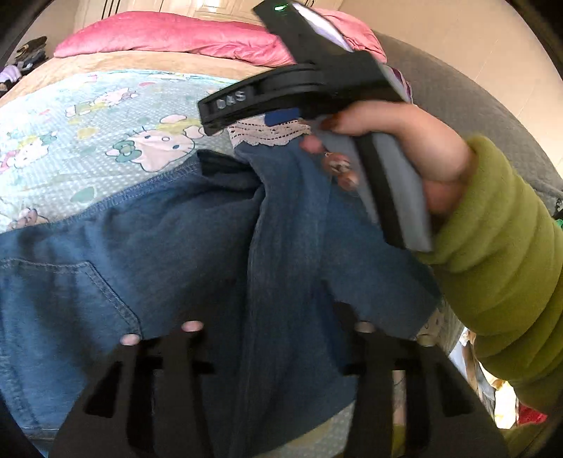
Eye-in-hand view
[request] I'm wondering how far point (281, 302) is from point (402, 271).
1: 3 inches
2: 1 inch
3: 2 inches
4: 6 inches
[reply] 4
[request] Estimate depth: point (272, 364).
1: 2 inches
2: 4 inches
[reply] 2
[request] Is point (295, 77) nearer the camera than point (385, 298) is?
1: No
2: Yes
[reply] 2
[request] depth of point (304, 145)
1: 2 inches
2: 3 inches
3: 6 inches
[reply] 3
